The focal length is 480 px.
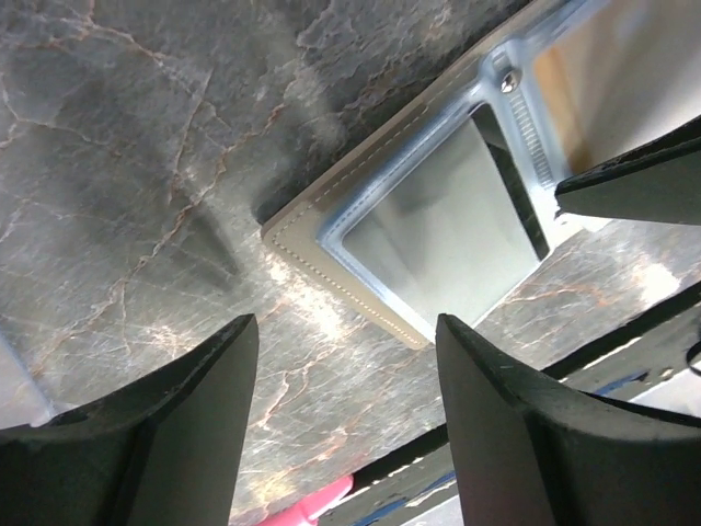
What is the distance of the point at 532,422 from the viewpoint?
0.072 metres

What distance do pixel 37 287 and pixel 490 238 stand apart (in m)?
0.138

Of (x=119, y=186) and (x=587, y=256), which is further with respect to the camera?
(x=587, y=256)

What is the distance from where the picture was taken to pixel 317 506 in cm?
30.5

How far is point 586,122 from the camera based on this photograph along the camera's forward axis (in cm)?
14.7

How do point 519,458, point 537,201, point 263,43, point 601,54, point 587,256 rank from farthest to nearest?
point 587,256 > point 537,201 > point 601,54 > point 263,43 > point 519,458

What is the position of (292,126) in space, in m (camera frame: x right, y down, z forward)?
(-0.015, -0.034, 0.120)

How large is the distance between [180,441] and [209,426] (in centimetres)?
1.7

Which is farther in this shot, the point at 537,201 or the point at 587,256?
the point at 587,256

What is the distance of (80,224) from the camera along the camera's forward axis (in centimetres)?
11.8

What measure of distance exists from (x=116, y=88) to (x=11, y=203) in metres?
0.038

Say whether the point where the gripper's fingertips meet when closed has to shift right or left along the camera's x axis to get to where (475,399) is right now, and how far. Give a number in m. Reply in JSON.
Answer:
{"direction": "right", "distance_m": 0.029}

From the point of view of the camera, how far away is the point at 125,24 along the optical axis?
9.2 cm

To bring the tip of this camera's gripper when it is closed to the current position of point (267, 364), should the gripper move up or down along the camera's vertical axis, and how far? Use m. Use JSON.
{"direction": "down", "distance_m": 0.021}

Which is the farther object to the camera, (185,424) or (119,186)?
(119,186)

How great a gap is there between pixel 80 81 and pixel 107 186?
26mm

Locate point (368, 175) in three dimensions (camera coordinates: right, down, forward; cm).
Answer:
(0.5, -2.5, 13.4)

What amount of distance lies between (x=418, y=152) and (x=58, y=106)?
0.285 ft

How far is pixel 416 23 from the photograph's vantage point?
11.3 cm

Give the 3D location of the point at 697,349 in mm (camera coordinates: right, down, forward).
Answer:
(248, 62, 334)

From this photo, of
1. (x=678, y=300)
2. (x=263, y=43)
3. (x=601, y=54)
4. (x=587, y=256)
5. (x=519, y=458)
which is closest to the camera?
(x=519, y=458)

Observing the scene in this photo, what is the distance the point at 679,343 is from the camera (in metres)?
0.339

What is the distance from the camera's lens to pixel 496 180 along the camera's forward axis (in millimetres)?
147

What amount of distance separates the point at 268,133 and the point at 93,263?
2.32 inches

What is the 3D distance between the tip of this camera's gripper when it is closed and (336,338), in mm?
43

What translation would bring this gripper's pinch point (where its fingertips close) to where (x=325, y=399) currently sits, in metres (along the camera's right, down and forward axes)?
(-0.010, 0.044, 0.072)

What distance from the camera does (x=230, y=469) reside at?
4.51 inches
